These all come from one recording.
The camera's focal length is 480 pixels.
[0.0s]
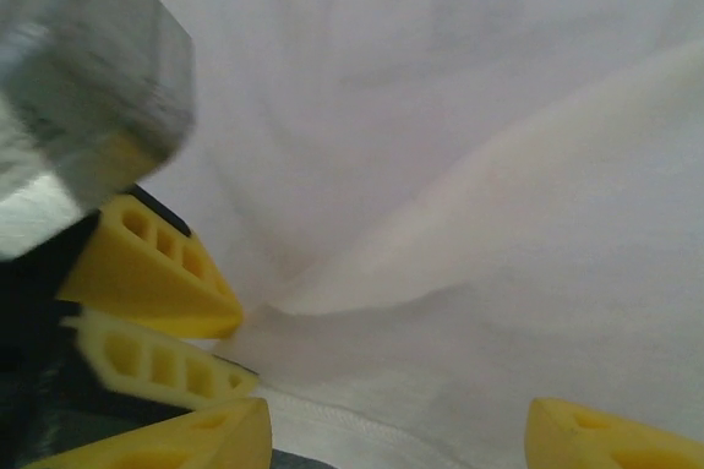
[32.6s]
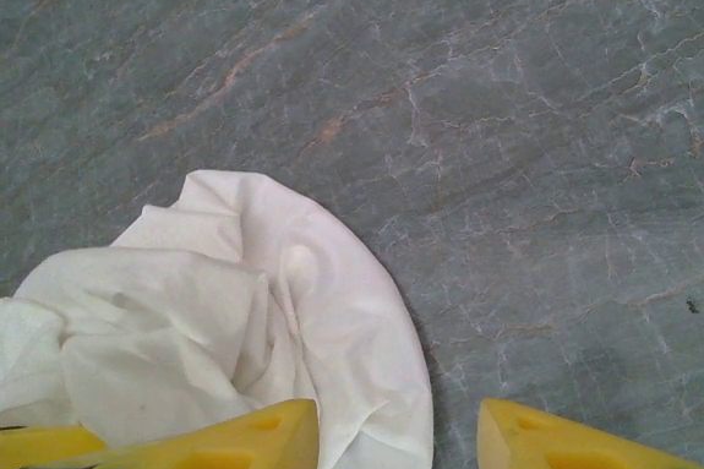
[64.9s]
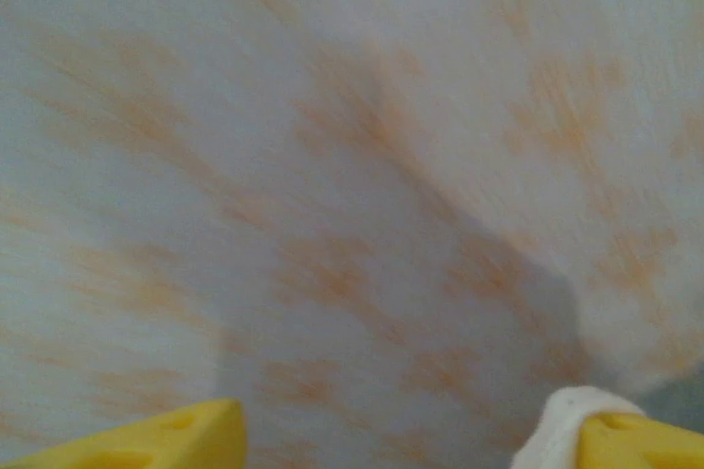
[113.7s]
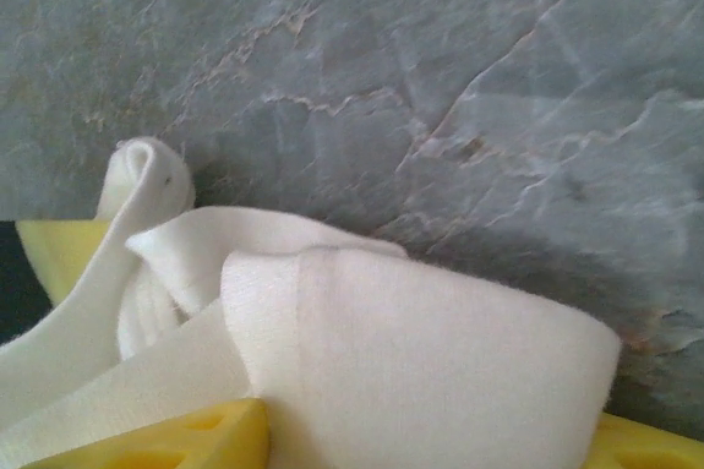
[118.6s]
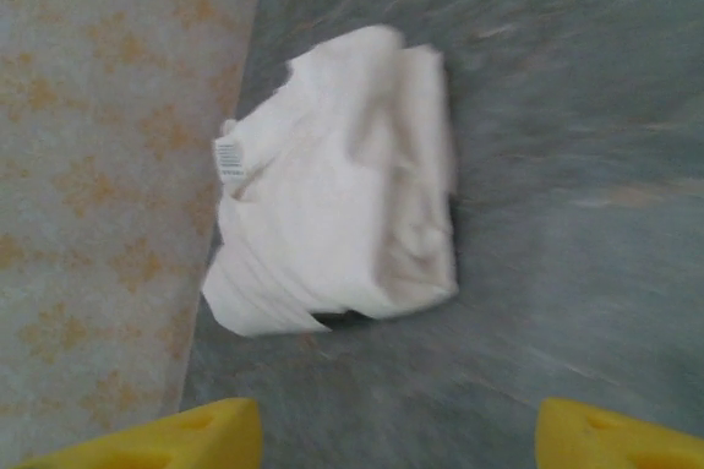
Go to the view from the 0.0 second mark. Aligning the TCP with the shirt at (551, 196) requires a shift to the right.
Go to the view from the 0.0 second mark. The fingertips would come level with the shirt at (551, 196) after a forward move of 8.8 cm.
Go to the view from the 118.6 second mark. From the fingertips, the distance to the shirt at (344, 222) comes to 16.4 cm.
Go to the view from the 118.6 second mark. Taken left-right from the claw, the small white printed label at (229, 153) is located 11.2 cm left.
